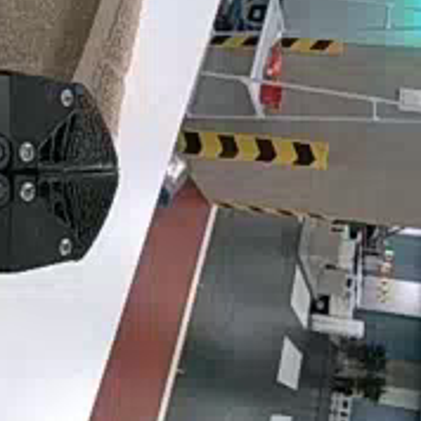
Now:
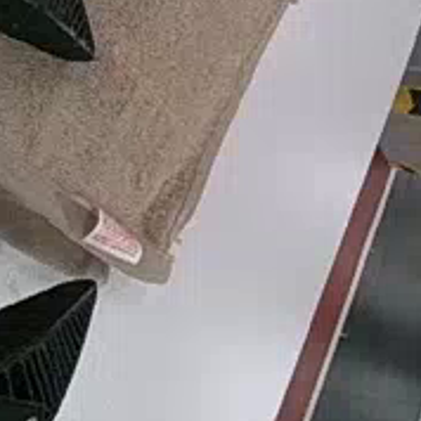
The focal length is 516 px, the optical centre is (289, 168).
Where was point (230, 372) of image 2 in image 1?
[42, 406]
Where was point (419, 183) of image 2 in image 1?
[240, 216]
